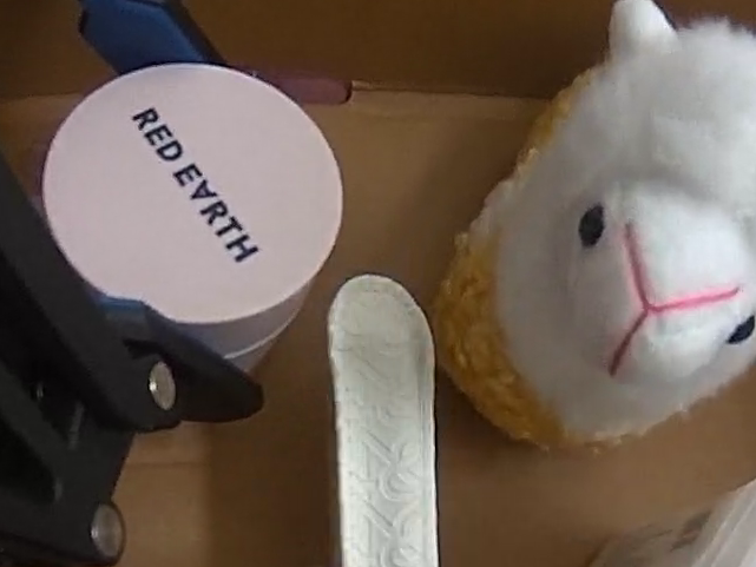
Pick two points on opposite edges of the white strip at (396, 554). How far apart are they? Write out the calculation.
Actual size ≈ 1.6 cm
Edge pixels: (341, 556), (436, 554)
Apparent size = √((436 − 341)² + (556 − 554)²) = 95 px
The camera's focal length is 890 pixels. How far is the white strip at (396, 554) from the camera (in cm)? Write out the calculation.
Depth = focal length × actual size ÷ apparent size = 890 × 1.6 ÷ 95 = 15.0 cm
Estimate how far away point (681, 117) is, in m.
0.118
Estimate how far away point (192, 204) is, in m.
0.150
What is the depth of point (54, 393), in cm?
11.0
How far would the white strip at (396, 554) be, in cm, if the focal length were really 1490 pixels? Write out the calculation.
Depth = focal length × actual size ÷ apparent size = 1490 × 1.6 ÷ 95 = 25.1 cm
